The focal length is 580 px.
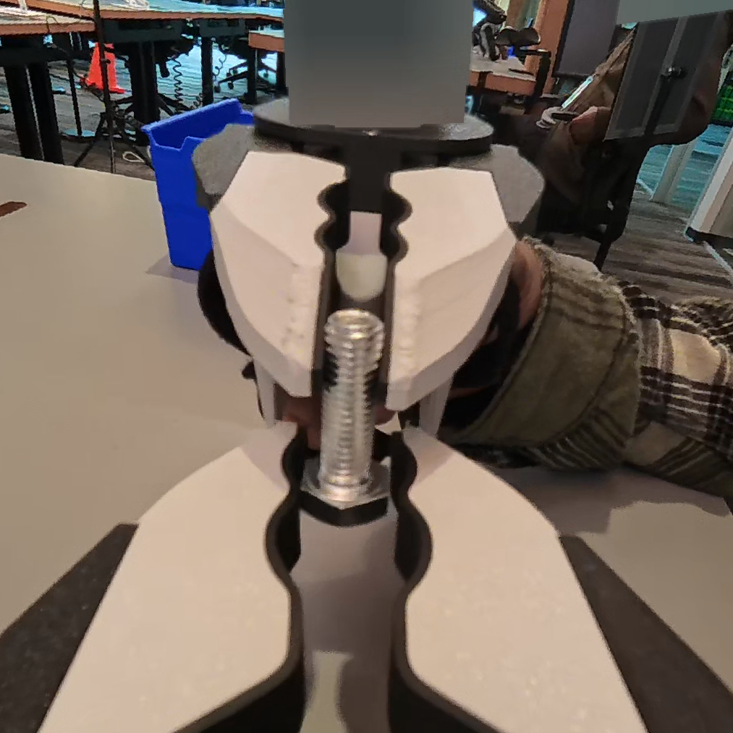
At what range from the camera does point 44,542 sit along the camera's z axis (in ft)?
0.76

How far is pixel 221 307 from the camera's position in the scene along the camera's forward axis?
6.58 inches

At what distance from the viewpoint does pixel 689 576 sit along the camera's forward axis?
26.8cm

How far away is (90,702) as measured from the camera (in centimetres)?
6.0

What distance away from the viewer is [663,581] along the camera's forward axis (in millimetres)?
261
